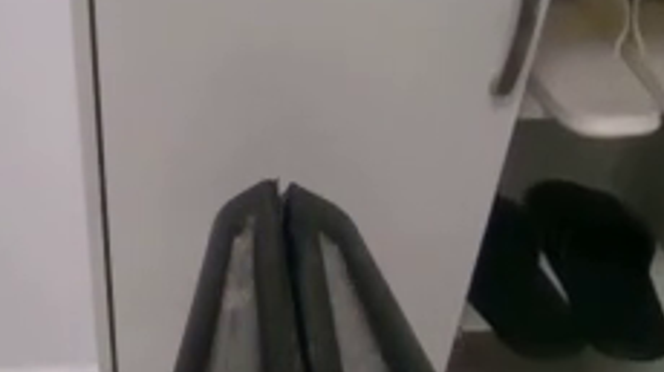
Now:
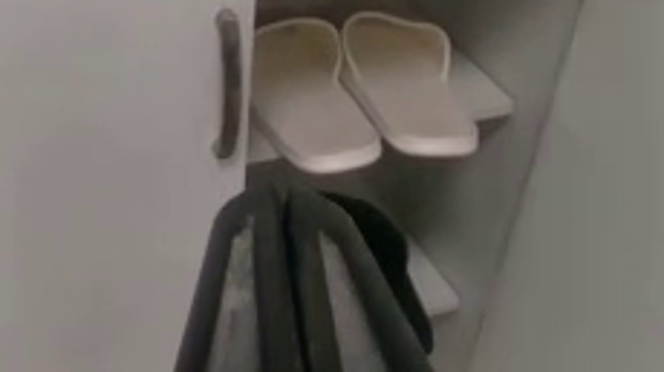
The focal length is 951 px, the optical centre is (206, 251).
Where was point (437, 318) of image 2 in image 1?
out of view
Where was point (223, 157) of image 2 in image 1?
[500, 94]
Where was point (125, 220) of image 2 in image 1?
[388, 147]
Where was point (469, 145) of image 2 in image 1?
out of view
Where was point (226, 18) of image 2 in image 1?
out of view
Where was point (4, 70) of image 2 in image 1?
out of view
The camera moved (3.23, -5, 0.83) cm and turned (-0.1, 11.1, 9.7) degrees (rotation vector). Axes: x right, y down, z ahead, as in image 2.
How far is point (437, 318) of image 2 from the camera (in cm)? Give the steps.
Same point in image 1: out of view, so can't triangulate
Depth by eye: about 81.9 cm
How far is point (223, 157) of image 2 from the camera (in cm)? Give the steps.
Same point in image 1: (500, 94)
Lens distortion: small
With the camera's turn undone = (500, 94) rotated by (0.1, -11.1, -9.7) degrees = (279, 68)
Parallax in y = 68 - 157 = -89 px
Pixels from centre = 68 - 251 = -183 px
Depth = (focal length * move down - pixels from centre * move ahead) / parallax = (951 * (-5) - (-183) * 0.83) / (-89) = (-4755 - (-151.89)) / (-89) = -4603.11 / (-89) = 51.7 cm
